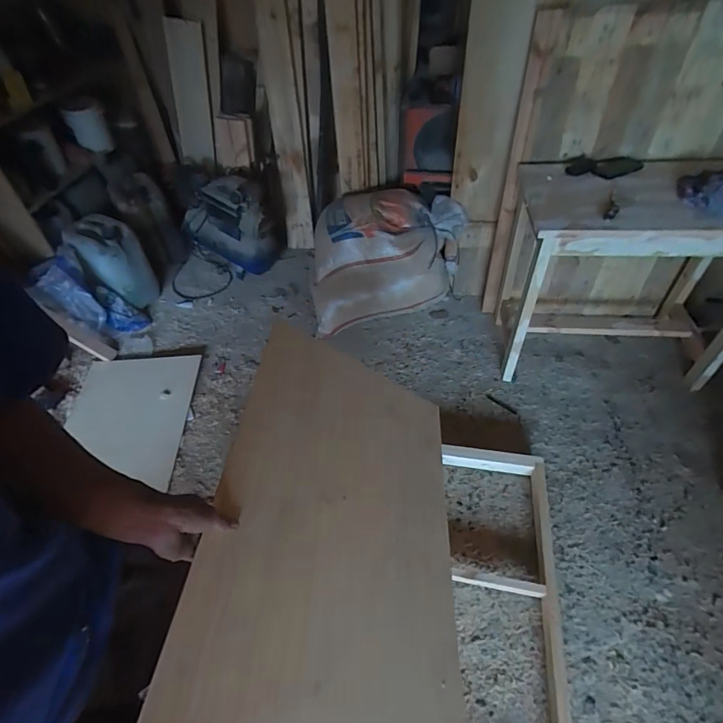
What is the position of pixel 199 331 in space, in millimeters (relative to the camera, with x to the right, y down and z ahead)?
(-799, -146, 2029)

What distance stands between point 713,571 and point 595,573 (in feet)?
1.113

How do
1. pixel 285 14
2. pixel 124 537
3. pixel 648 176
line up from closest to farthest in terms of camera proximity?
pixel 124 537 < pixel 648 176 < pixel 285 14

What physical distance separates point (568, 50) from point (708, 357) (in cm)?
120.6

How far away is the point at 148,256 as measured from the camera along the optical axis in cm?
204.9

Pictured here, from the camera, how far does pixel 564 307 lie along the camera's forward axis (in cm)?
196.3

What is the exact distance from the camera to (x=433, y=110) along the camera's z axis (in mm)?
1617

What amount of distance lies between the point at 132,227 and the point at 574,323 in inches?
82.87

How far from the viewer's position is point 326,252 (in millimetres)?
1844

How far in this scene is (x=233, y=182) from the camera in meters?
1.900

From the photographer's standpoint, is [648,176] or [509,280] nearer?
[648,176]

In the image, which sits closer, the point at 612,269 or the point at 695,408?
the point at 695,408

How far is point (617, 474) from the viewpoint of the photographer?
1.419 meters

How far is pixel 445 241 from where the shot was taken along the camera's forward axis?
1.909 meters

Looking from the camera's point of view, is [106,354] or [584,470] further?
[106,354]

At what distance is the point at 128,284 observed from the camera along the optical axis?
6.563 ft

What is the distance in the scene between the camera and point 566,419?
158.1 centimetres

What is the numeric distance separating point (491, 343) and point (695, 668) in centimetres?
121.8

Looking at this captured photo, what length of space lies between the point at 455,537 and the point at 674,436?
90.2 centimetres

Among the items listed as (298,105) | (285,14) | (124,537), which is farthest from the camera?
(298,105)

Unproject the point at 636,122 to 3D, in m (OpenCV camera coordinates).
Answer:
(0.927, -0.808, 1.392)

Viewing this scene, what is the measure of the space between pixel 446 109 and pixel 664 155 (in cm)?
79.6

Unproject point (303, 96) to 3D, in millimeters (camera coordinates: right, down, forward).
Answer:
(-284, -1289, 2008)
